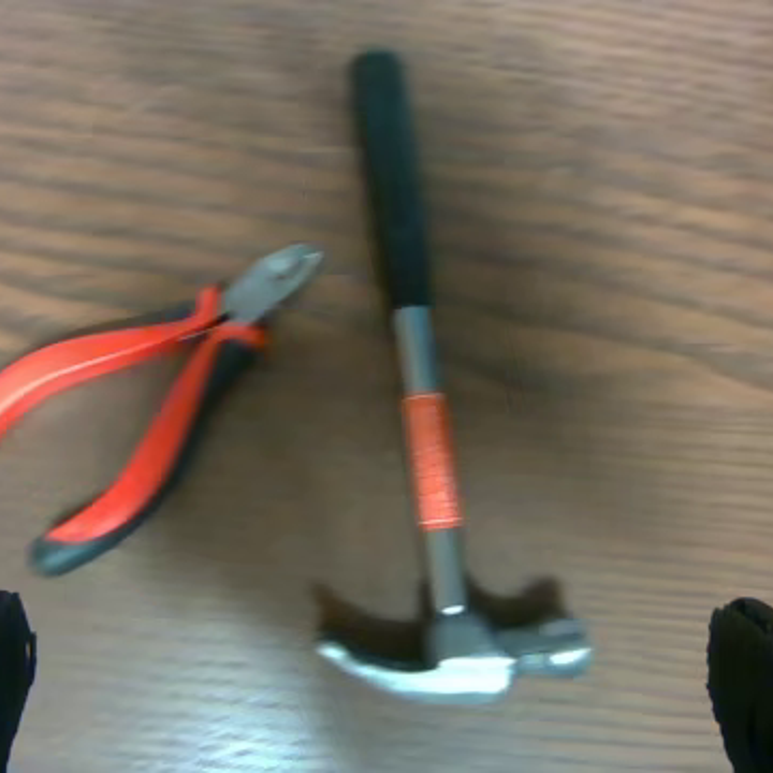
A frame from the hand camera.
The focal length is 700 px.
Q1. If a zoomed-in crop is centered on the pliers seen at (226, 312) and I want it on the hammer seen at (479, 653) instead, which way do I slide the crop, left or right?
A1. Right.

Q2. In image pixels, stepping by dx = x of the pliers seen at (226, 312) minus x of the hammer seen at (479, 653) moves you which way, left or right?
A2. Left.

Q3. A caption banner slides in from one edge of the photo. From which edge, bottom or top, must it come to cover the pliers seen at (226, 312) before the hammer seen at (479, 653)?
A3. Top.

